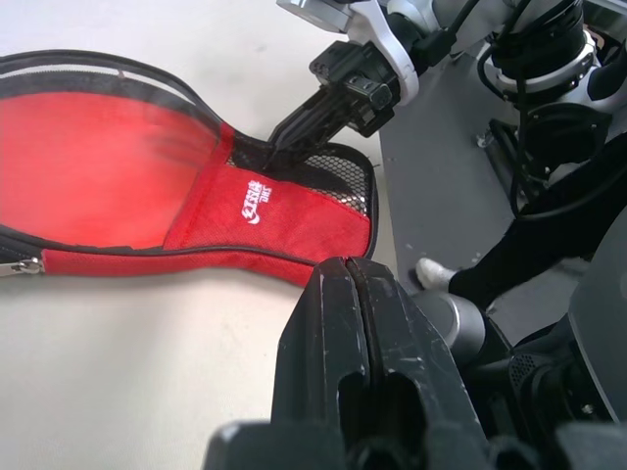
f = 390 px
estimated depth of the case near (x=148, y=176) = 246 mm.
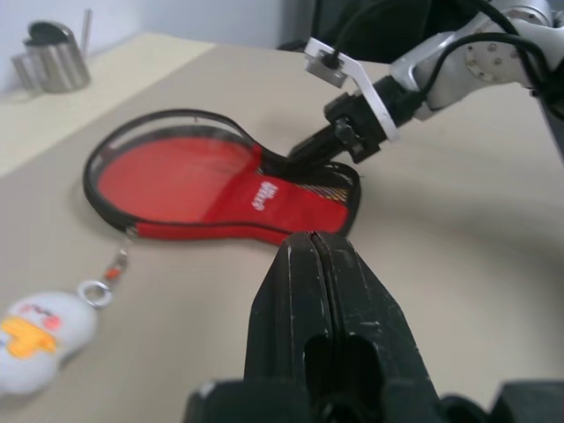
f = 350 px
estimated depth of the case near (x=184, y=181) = 359 mm.
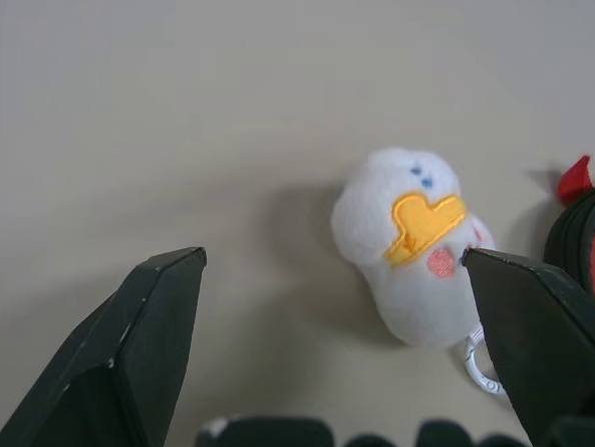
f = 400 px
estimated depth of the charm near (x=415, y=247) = 127 mm.
